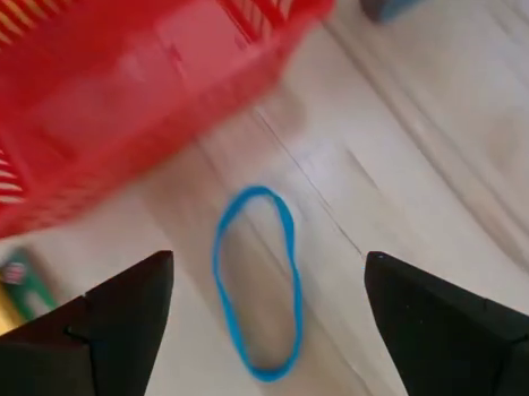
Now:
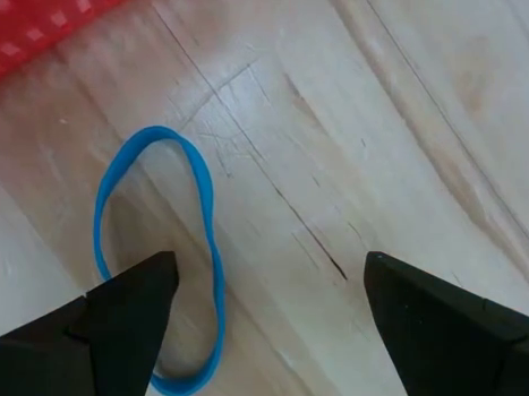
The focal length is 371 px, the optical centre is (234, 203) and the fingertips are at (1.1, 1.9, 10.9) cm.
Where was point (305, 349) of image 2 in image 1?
[365, 356]
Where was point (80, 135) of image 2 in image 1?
[207, 193]
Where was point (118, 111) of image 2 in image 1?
[231, 176]
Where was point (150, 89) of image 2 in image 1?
[252, 162]
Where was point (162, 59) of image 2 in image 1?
[261, 142]
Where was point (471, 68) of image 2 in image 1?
[500, 137]
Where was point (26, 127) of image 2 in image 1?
[174, 188]
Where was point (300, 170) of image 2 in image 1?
[359, 215]
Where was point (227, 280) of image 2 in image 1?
[305, 299]
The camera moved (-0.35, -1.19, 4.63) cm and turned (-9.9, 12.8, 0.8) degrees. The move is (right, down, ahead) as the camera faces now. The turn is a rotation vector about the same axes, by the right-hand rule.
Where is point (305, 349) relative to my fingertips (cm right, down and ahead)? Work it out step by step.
In image 1: (365, 356)
Lens distortion: small
With the camera's turn undone = (365, 356) rotated by (9.9, -12.8, -0.8) degrees = (274, 279)
Shift in y = 279 − 349 = -70 px
Pixels from centre = 279 − 203 = 76 px
Depth = (focal length × move down − pixels from centre × move ahead) / shift = (371 × (-1.19) − 76 × 4.63) / (-70) = (-441.49 − 351.88) / (-70) = -793.37 / (-70) = 11.3 cm
Right of the camera = (x − centre x) × depth / focal length = (305 − 234) × 11.3 / 371 = 2.2 cm
Down from the camera = (y − centre y) × depth / focal length = (349 − 203) × 11.3 / 371 = 4.4 cm
From the fingertips = (right, down, depth) − fingertips = (2.2, 4.4, 11.3) − (1.1, 1.9, 10.9) = (1.1, 2.5, 0.4) cm
Would the fingertips close on that exact spot? no
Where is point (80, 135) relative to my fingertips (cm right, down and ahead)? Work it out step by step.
In image 1: (207, 193)
Lens distortion: small
With the camera's turn undone = (207, 193) rotated by (9.9, -12.8, -0.8) degrees = (119, 127)
Shift in x = 119 − 80 = 39 px
Pixels from centre = 119 − 234 = -115 px
Depth = (focal length × move right − pixels from centre × move ahead) / shift = (371 × (-0.35) − (-115) × 4.63) / 39 = (-129.85 − (-532.45)) / 39 = 402.6 / 39 = 10.3 cm
Right of the camera = (x − centre x) × depth / focal length = (80 − 234) × 10.3 / 371 = -4.3 cm
Down from the camera = (y − centre y) × depth / focal length = (135 − 203) × 10.3 / 371 = -1.9 cm
From the fingertips = (right, down, depth) − fingertips = (-4.3, -1.9, 10.3) − (1.1, 1.9, 10.9) = (-5.4, -3.8, -0.6) cm
Would the fingertips close on that exact spot? no
